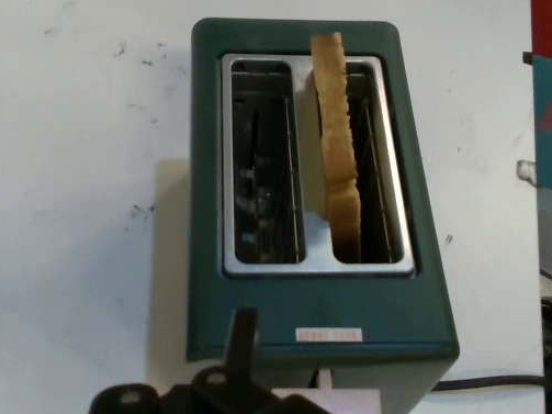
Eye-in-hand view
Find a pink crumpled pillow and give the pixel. Not visible.
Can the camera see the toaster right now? Yep.
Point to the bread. <335, 145>
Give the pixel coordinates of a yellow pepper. Not in view.
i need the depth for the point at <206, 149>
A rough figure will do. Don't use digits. Thirty-five centimetres.
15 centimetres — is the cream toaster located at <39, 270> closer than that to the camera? Not in frame.
